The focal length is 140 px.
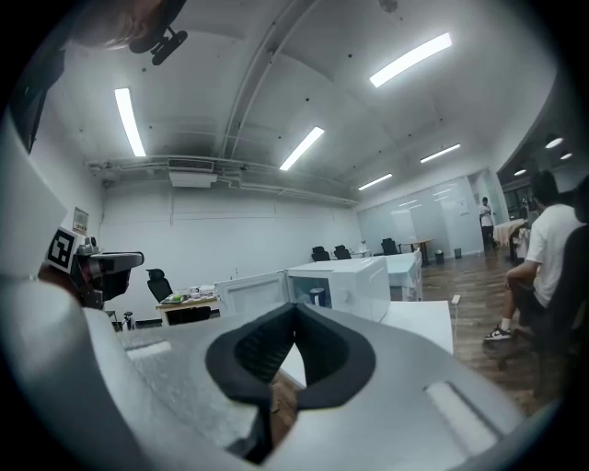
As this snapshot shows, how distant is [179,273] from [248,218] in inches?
84.51

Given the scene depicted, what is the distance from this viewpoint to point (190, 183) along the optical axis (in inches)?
101.90

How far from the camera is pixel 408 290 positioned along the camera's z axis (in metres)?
1.083

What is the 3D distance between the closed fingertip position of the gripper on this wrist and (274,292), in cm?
67.6

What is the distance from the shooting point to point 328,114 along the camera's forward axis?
7.872 feet

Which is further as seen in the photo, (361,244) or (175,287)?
(361,244)

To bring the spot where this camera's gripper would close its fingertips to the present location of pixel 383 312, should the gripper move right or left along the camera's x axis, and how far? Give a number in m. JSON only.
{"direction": "right", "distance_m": 0.398}

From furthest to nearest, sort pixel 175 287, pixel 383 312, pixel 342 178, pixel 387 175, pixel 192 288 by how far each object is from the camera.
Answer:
pixel 342 178 > pixel 387 175 > pixel 175 287 > pixel 192 288 > pixel 383 312

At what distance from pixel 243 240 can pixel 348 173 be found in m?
4.747

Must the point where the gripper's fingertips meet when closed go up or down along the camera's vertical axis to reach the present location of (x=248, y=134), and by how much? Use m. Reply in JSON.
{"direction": "up", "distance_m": 2.277}

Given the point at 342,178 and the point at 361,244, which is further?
the point at 342,178

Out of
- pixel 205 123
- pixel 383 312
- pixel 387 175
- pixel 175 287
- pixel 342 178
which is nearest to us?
pixel 383 312

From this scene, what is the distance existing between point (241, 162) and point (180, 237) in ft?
7.050

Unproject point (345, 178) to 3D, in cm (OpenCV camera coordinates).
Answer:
(212.4, -237.8, 540.5)

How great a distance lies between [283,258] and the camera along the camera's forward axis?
13.023 ft

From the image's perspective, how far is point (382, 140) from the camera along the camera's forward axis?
3256 millimetres

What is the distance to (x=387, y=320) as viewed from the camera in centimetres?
47.3

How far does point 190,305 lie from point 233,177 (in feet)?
9.036

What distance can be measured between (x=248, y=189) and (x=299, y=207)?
5.829 ft

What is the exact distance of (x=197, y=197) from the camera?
294.9 centimetres

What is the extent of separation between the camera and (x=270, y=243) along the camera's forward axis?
12.540ft

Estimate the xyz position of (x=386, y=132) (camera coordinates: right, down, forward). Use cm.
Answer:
(254.6, -284.4, 290.3)

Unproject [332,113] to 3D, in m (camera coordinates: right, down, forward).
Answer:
(0.814, -2.614, 2.382)

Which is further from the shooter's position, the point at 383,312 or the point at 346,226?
the point at 346,226

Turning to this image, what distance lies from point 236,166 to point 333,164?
3198 mm

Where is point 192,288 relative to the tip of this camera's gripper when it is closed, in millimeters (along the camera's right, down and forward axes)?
(-1311, 643, 1385)

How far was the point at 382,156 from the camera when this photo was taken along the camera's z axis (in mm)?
4019
